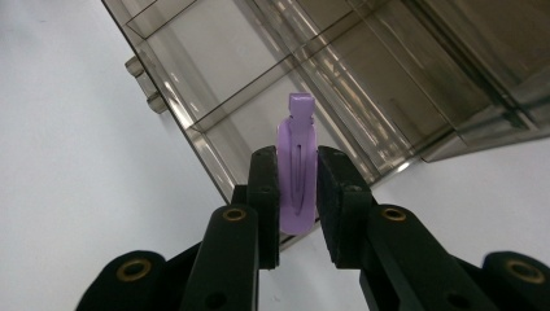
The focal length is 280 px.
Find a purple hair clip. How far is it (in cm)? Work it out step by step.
Position in the image: (297, 171)
Edges: (297, 93), (297, 235)
Span in pixels = 235 − 93 = 142 px
True span ≈ 5.2 cm
Distance from the camera = focal length × true span ÷ span in pixels = 280 × 5.2 ÷ 142 = 10.3 cm
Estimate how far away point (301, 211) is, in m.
0.10
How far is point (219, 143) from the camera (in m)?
0.16
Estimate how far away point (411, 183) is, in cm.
14.5
